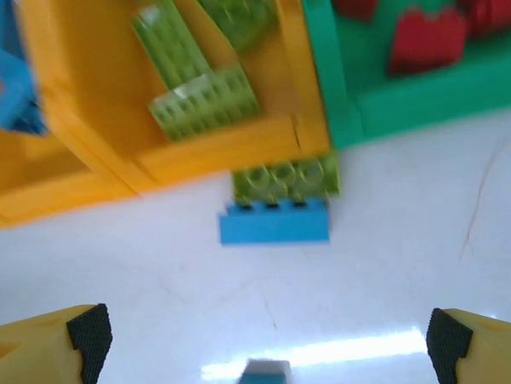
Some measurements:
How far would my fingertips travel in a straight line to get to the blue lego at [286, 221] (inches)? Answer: 3.8 in
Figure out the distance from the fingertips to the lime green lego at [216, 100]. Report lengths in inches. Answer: 5.8 in
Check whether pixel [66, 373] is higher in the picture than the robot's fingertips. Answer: no
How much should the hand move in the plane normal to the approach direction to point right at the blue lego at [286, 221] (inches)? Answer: 0.4 in right, 0.8 in down
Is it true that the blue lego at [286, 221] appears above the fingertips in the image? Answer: yes
